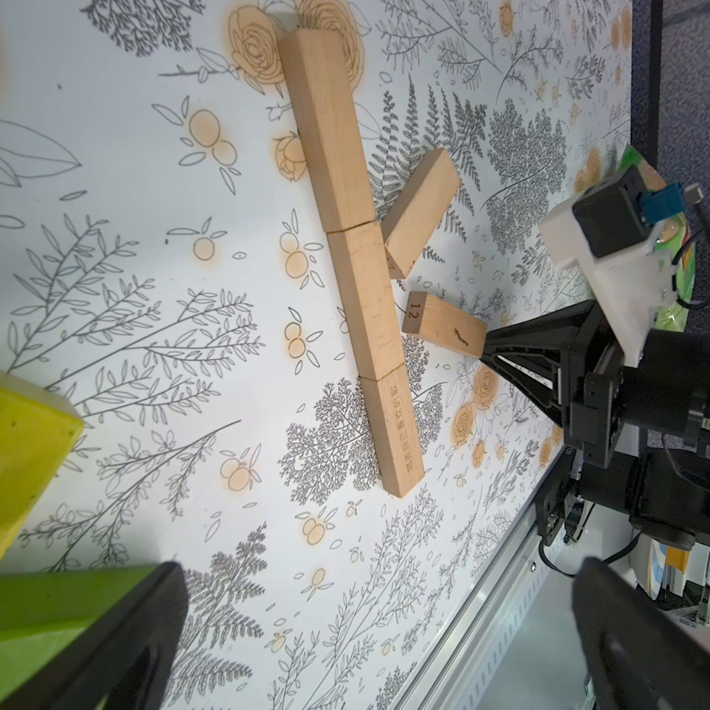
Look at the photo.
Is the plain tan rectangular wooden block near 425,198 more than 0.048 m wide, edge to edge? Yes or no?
No.
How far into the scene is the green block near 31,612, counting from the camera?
0.114 m.
